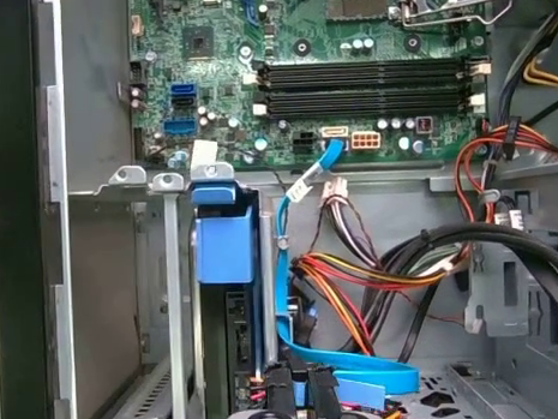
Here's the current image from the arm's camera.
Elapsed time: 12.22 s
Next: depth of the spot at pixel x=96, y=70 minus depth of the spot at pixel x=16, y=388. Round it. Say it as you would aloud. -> ten centimetres
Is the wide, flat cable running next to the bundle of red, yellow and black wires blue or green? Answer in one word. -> Blue
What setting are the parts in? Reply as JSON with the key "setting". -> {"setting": "inside an open computer case"}
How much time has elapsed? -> The elapsed time is 12.22 s.
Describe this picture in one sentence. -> The inside of an open desktop computer is shown, with a green circuit board at the top, black memory slots, a blue plastic part, and many coloured cables in a grey metal case.
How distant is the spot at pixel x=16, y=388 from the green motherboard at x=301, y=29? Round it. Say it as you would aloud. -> twenty-eight centimetres
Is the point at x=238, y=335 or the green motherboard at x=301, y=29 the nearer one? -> the point at x=238, y=335
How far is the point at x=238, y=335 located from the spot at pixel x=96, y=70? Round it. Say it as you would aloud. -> eighteen centimetres
